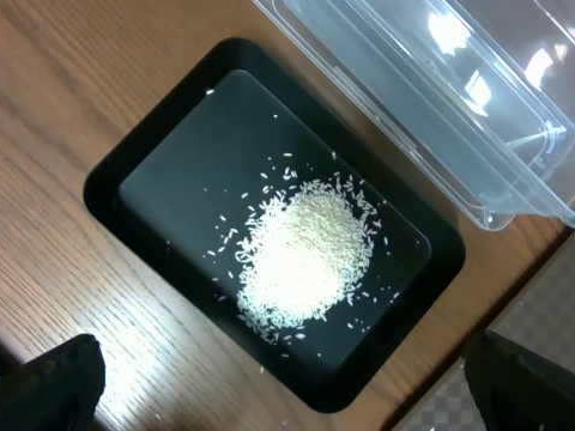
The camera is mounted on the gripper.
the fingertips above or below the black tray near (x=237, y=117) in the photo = below
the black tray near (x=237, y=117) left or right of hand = left
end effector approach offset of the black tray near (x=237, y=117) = 281 mm
